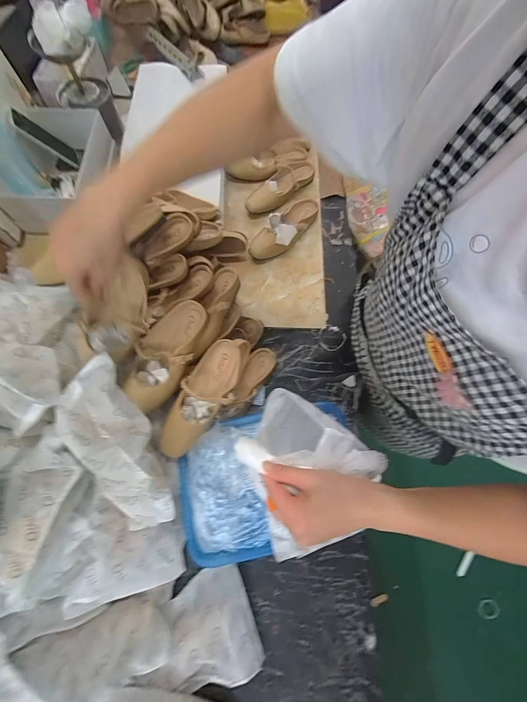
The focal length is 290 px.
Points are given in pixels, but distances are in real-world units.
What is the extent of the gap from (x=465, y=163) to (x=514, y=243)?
0.06 metres

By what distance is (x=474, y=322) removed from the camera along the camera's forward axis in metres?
0.23

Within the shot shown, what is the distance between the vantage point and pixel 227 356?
1.854 ft

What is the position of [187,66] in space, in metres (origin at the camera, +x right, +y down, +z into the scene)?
(-0.215, -0.805, 0.830)

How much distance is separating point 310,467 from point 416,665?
4.785 feet

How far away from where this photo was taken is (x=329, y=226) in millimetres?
831

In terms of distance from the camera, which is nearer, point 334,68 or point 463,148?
point 463,148

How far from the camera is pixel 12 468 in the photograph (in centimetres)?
39.9

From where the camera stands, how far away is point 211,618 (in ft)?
1.64

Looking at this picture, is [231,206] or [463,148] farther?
[231,206]

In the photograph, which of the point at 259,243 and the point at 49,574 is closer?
the point at 49,574

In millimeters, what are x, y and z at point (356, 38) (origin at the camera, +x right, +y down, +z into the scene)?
(71, -239, 225)

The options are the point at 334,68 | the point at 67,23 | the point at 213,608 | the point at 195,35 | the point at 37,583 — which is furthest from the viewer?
the point at 195,35

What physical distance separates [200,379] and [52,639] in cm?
45.1

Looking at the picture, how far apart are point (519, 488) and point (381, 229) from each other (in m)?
0.95

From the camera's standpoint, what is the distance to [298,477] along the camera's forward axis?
0.32 metres

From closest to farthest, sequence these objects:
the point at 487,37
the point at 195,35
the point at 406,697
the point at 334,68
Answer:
the point at 487,37, the point at 334,68, the point at 195,35, the point at 406,697

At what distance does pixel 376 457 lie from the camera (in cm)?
35.5

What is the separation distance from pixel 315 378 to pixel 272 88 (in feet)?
1.71

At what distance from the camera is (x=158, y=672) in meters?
0.47

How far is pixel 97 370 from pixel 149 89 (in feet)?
2.79

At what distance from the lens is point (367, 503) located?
29.7 cm

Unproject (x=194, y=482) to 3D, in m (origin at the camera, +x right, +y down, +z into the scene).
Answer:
(-0.126, 0.239, 0.536)
